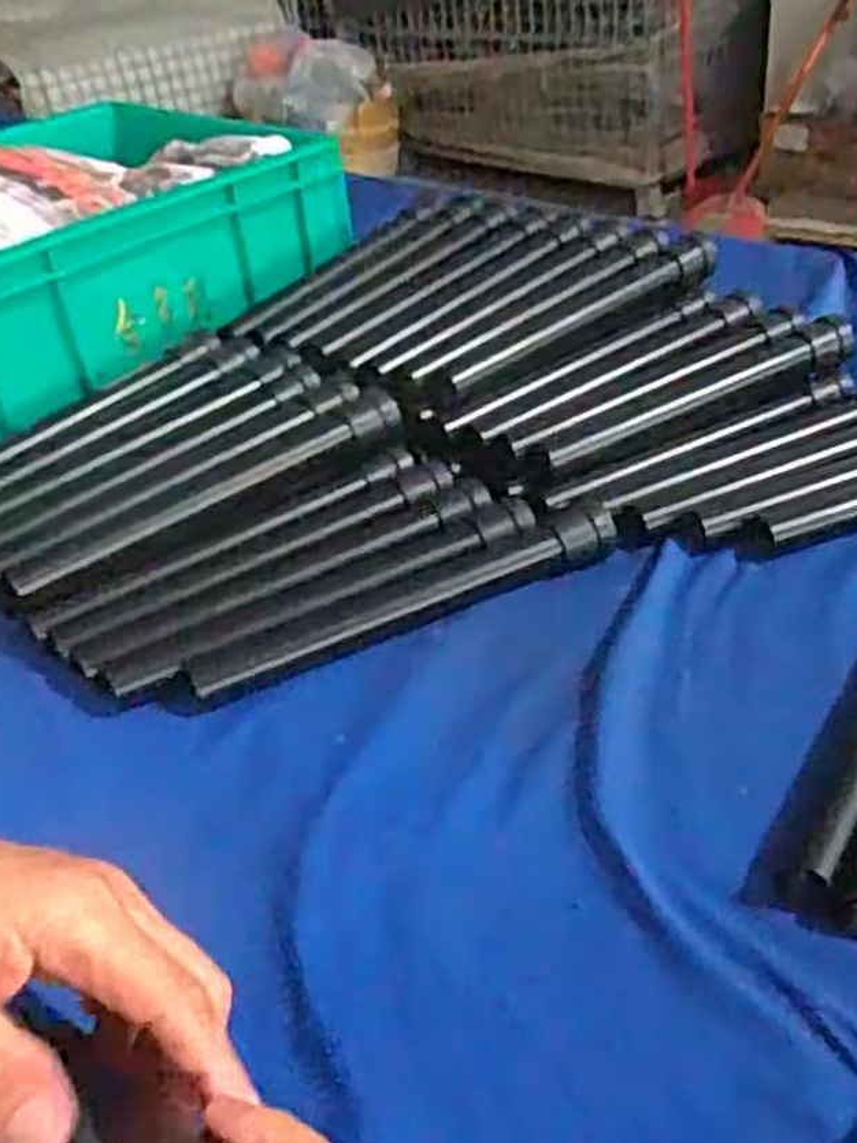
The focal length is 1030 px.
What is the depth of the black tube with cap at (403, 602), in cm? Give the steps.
Edge pixels: (188, 681), (612, 521)
Physical size ≈ 25.0 cm
Apparent size = √((612 - 188)² + (681 - 521)²) = 453 px
Depth = focal length × physical size / apparent size = 1030 × 25.0 / 453 = 56.8 cm
